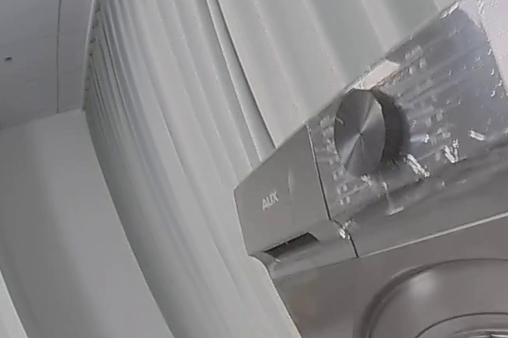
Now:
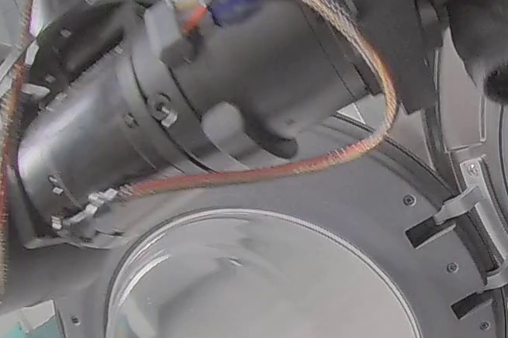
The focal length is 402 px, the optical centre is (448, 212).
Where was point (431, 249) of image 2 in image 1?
out of view
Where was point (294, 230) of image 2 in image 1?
out of view
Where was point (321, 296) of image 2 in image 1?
out of view
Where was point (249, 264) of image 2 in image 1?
out of view
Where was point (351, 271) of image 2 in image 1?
out of view
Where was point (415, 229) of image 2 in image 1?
out of view
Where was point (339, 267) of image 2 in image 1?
out of view
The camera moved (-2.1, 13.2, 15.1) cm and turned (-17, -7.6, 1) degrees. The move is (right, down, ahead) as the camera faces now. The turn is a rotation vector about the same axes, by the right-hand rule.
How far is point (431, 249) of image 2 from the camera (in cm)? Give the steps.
In image 1: out of view, so can't triangulate
Depth by eye: about 31.9 cm
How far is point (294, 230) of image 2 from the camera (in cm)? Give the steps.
In image 1: out of view, so can't triangulate
Depth by eye: about 30.1 cm
